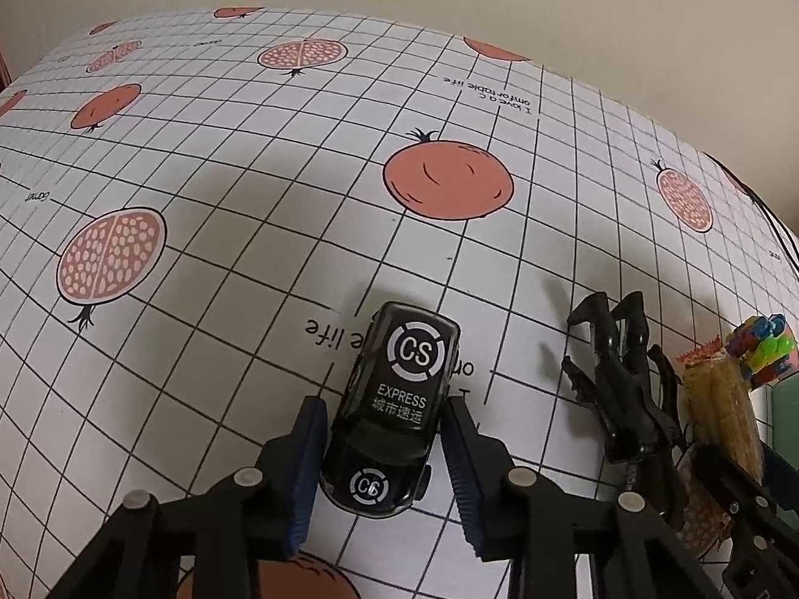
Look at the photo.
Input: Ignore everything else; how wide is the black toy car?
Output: approx. 2.8 centimeters
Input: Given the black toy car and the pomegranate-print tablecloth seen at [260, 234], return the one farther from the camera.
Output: the pomegranate-print tablecloth
